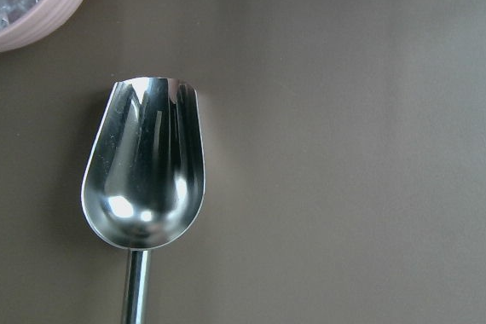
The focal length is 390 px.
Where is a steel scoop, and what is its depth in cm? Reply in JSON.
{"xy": [144, 173], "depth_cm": 33.6}
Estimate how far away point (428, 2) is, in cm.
35.6
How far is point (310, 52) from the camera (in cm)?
35.6
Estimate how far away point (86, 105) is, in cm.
35.7
